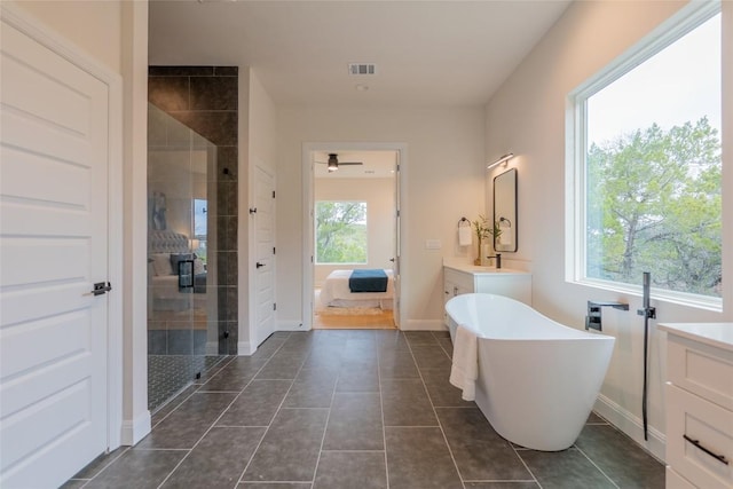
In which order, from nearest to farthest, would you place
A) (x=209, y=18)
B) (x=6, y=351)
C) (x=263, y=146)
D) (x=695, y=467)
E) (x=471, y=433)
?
(x=695, y=467) < (x=6, y=351) < (x=471, y=433) < (x=209, y=18) < (x=263, y=146)

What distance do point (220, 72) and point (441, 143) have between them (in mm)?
2684

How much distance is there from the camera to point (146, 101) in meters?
2.00

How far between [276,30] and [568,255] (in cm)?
297

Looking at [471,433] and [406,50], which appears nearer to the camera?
[471,433]

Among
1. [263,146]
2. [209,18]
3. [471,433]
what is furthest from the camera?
[263,146]

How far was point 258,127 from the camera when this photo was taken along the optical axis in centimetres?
358

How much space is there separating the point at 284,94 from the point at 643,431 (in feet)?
14.2

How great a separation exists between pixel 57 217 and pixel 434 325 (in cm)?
379

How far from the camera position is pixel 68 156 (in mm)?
1519

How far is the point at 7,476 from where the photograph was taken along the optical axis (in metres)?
1.28

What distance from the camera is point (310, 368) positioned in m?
2.98

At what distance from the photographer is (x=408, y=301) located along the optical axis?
428 cm

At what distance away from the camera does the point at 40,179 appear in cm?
140

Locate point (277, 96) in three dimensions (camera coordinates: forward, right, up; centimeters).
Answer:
(399, -107, 179)

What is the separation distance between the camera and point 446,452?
177 centimetres

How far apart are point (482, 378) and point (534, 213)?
1.78m

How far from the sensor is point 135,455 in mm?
1754

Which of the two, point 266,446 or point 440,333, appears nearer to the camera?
point 266,446

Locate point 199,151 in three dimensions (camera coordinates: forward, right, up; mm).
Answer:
(3010, -1521, 847)

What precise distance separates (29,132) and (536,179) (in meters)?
3.34

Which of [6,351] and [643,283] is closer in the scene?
[6,351]

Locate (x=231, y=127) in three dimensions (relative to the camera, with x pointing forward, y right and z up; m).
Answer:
(3.31, -1.35, 1.17)
